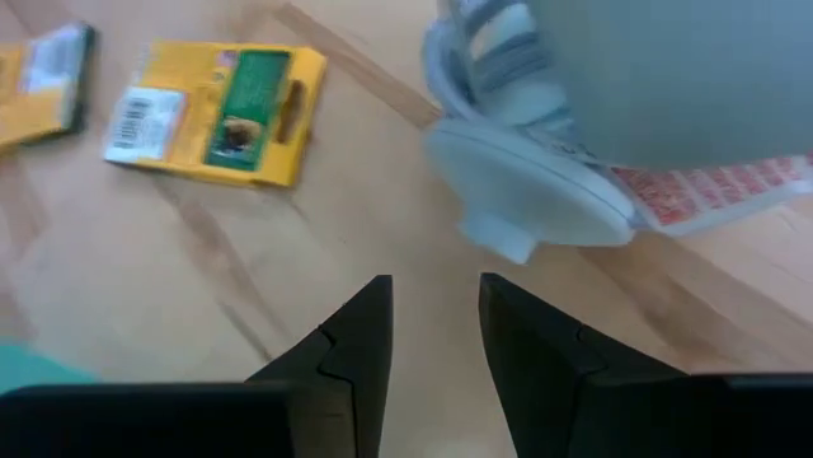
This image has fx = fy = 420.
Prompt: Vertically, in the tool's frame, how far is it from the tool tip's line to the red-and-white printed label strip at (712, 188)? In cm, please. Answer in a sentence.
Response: That's 3 cm up, gripper frame.

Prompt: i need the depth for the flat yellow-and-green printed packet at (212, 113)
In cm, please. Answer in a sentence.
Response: I'd estimate 21 cm.

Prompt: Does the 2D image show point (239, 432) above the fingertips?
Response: No.

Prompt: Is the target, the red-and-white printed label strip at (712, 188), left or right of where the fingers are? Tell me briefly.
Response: Looks like right.

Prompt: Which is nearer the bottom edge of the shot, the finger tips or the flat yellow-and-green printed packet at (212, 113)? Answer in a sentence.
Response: The finger tips are closer to the bottom edge than the flat yellow-and-green printed packet at (212, 113).

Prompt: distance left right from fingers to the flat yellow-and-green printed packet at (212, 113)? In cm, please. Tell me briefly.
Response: Around 11 cm left.

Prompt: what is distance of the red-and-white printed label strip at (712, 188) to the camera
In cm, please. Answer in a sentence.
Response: The depth is 10 cm.

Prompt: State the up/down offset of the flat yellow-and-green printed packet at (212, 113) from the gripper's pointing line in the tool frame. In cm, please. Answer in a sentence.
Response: The flat yellow-and-green printed packet at (212, 113) is 4 cm up.

